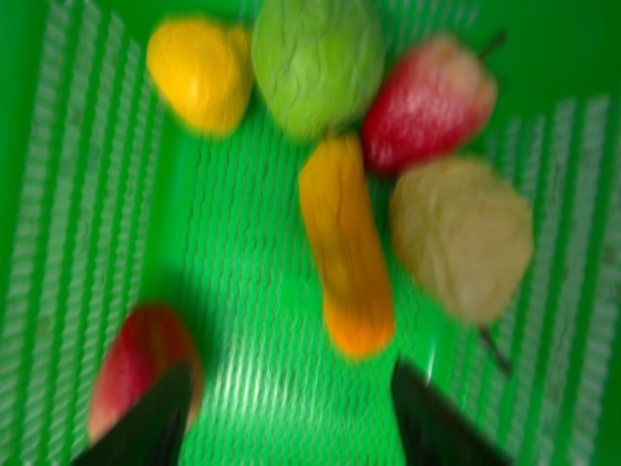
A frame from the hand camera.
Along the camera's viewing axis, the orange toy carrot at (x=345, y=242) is 14.0 centimetres out.
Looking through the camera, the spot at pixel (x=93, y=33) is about 10.7 centimetres away.
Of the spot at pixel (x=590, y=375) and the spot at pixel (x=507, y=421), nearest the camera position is the spot at pixel (x=590, y=375).
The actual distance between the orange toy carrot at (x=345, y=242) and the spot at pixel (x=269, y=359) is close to 10.0 centimetres.
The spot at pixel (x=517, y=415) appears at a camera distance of 14.0 centimetres.
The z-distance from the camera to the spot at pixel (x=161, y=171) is 16.1 centimetres.
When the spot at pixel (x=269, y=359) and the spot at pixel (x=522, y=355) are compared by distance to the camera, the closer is the spot at pixel (x=522, y=355).
